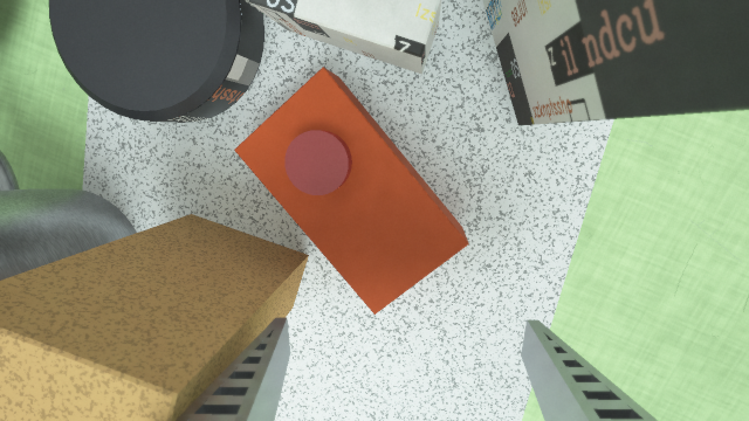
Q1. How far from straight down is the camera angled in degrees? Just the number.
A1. 12

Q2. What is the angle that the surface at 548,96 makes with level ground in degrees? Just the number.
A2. 90

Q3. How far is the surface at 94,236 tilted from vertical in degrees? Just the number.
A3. 4

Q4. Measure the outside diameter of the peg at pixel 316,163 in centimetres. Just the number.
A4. 2.6

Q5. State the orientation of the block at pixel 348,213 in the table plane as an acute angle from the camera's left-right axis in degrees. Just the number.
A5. 50

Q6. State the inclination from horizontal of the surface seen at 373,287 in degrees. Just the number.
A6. 0

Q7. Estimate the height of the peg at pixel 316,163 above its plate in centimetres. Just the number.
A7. 0.9

